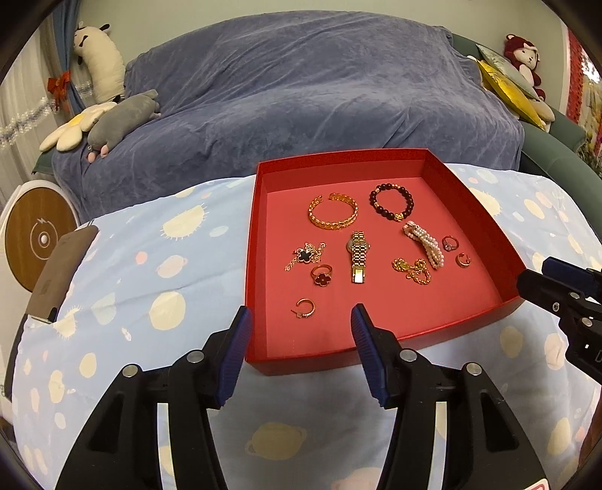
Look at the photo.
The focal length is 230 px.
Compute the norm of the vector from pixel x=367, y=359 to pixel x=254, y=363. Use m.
0.074 m
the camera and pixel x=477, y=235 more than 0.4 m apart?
No
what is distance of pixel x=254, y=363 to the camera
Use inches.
5.1 in
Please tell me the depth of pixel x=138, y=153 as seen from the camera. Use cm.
65.5 cm
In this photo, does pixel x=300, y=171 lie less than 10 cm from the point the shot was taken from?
No
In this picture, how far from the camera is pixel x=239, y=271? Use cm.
23.0 cm
